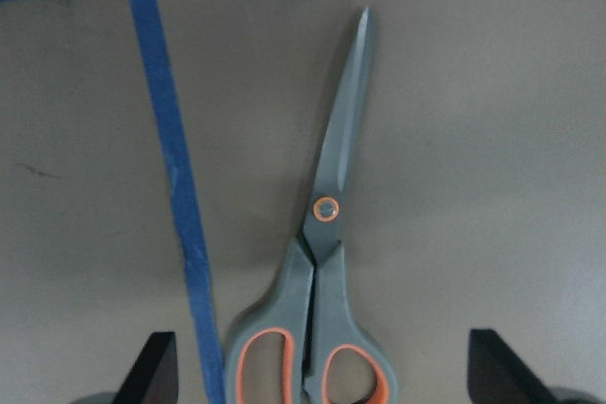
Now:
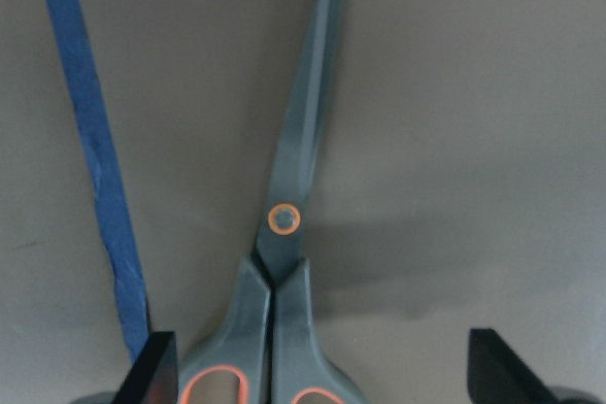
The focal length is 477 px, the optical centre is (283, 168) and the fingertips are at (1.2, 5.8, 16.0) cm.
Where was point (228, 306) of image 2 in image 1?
[278, 279]
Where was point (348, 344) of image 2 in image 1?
[371, 308]
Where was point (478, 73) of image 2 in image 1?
[479, 91]
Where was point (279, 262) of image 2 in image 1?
[321, 243]
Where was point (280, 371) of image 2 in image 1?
[320, 331]
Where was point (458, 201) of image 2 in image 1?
[461, 193]
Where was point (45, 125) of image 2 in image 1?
[132, 135]
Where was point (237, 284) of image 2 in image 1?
[286, 262]
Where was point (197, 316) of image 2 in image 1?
[252, 289]
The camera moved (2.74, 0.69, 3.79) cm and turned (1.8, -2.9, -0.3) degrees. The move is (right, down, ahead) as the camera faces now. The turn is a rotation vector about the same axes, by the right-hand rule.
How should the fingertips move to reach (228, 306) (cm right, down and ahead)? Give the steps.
Match in image 1: (278, 279)
Lens distortion: small
With the camera's turn undone = (278, 279) rotated by (-1.8, 2.9, 0.3) degrees = (302, 295)
Parallax in x = 302 - 228 = 74 px
Pixels from centre = 302 - 283 = 19 px
Depth = (focal length * move right - pixels from centre * move ahead) / parallax = (477 * 2.74 - 19 * 3.79) / 74 = (1306.98 - 72.01) / 74 = 1234.97 / 74 = 16.7 cm
Right of the camera = (x - centre x) * depth / focal length = (228 - 283) * 16.7 / 477 = -1.9 cm
Down from the camera = (y - centre y) * depth / focal length = (306 - 168) * 16.7 / 477 = 4.8 cm
Offset = (right, down, depth) - fingertips = (-1.9, 4.8, 16.7) - (1.2, 5.8, 16.0) = (-3.1, -1.0, 0.7) cm
Is that point where the fingertips would close? maybe
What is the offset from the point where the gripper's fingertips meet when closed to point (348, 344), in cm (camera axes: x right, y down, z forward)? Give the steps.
Match in image 1: (371, 308)
Lens distortion: small
With the camera's turn undone = (371, 308) rotated by (-1.8, 2.9, 0.3) degrees = (396, 327)
Parallax in x = 396 - 348 = 48 px
Pixels from centre = 396 - 283 = 113 px
Depth = (focal length * move right - pixels from centre * move ahead) / parallax = (477 * 2.74 - 113 * 3.79) / 48 = (1306.98 - 428.27) / 48 = 878.71 / 48 = 18.3 cm
Right of the camera = (x - centre x) * depth / focal length = (348 - 283) * 18.3 / 477 = 2.5 cm
Down from the camera = (y - centre y) * depth / focal length = (344 - 168) * 18.3 / 477 = 6.8 cm
Offset = (right, down, depth) - fingertips = (2.5, 6.8, 18.3) - (1.2, 5.8, 16.0) = (1.3, 1.0, 2.3) cm
Is that point where the fingertips would close? no
